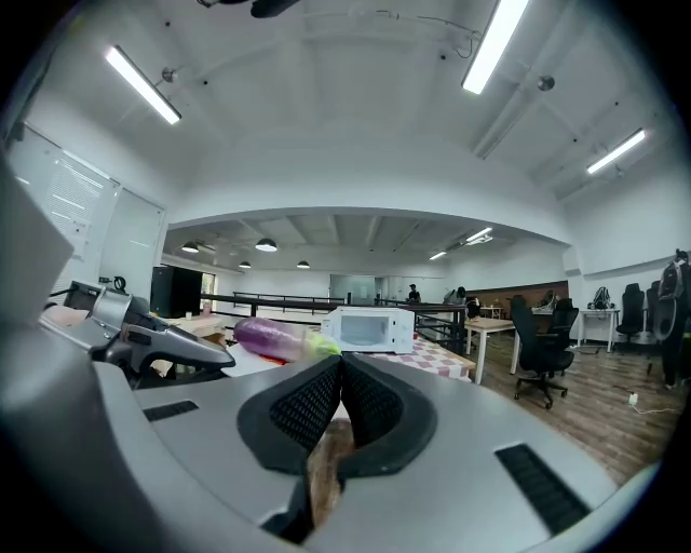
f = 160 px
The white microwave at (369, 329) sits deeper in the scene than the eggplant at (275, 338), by 1.0 metres.
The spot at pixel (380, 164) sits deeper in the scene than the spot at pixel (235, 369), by 1.9 metres.
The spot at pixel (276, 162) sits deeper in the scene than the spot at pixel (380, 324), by 1.0 metres.
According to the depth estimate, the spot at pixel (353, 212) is 2.0 metres from the camera.
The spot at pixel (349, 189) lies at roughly 2.0 metres from the camera.
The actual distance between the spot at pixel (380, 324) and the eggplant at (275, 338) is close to 1.0 metres.
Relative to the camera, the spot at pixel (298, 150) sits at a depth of 2.1 metres.
